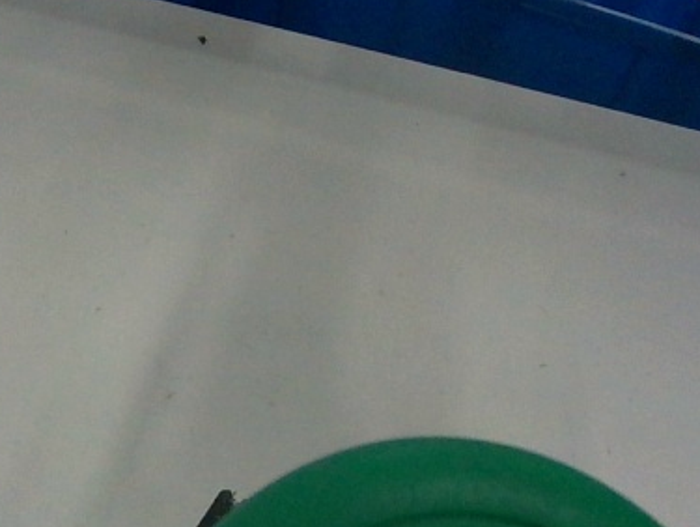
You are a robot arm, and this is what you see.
1. Is point (616, 262) nearer the camera than point (249, 299) is?
nope
2. Distance to point (497, 6) exceeds distance to point (14, 374) by how much? A rough figure will do. Don't use digits.
thirty-eight centimetres
3. Need depth of point (512, 200) from the camera. A rough figure will do. Don't use digits.
thirty-three centimetres
4. Report the point-to-point distance between point (577, 204) and point (616, 262). A rough figure will do. Don't use digits.
three centimetres
5. Depth comparison between point (114, 318) and point (577, 204): which is farther?
point (577, 204)
